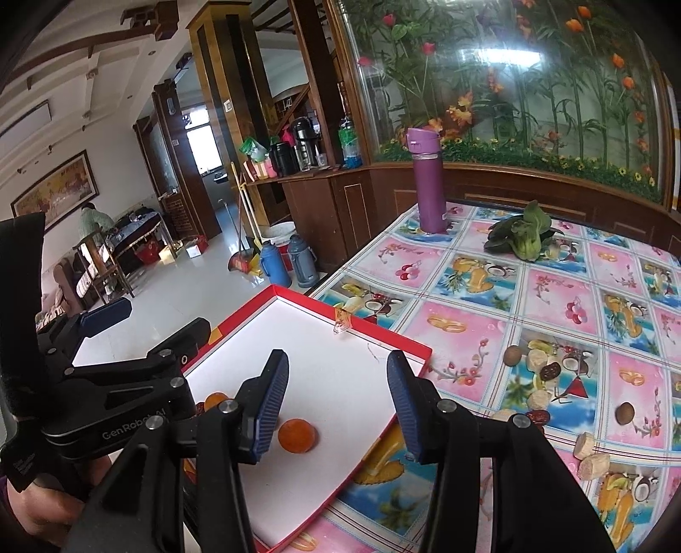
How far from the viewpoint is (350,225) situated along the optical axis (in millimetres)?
1598

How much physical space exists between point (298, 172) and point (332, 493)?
1.728 m

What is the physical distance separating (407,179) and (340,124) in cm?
50.4

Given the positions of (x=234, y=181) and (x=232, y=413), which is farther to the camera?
(x=234, y=181)

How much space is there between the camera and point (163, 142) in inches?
110.78

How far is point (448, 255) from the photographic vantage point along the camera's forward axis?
1.458 feet

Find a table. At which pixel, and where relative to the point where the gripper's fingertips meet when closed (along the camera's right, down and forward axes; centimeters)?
(553, 298), offset (32.1, -2.1, 16.4)

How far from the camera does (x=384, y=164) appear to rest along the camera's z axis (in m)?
1.325

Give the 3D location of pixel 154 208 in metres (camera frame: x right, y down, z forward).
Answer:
(-3.305, -1.435, 3.725)

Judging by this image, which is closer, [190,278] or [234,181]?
[234,181]

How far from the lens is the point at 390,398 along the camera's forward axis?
24.9 cm

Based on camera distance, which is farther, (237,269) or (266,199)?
(237,269)

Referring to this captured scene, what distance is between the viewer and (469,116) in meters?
0.933

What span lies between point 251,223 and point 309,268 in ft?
2.448

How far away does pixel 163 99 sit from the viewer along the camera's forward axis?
7.111 ft

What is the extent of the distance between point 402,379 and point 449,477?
0.159 feet

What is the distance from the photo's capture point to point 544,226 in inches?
13.55

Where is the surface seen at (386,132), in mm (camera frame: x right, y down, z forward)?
(273, -873, 1277)
